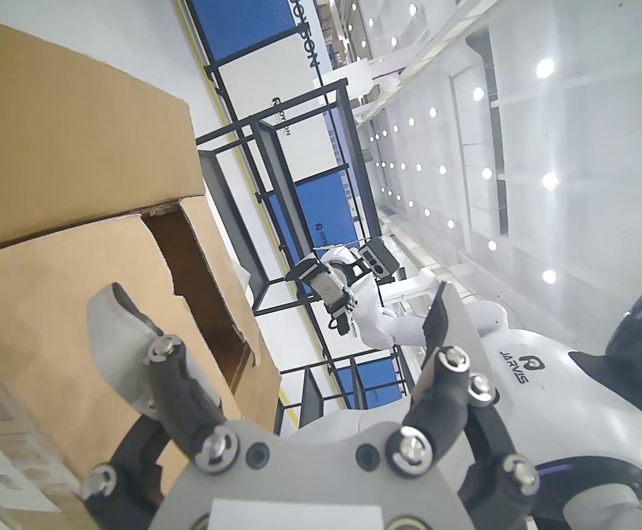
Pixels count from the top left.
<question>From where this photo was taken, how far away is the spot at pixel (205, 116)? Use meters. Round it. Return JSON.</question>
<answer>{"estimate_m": 2.31}</answer>
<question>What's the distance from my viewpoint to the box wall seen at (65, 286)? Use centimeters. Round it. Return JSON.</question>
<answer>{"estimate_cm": 15}</answer>
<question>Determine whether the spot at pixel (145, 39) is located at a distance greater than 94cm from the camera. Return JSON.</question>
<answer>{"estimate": true}</answer>
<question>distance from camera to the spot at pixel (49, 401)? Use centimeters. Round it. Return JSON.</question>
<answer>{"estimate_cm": 12}</answer>
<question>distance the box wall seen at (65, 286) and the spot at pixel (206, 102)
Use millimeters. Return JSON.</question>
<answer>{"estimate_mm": 2903}</answer>
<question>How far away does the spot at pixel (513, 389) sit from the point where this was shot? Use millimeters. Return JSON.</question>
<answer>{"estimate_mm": 385}</answer>
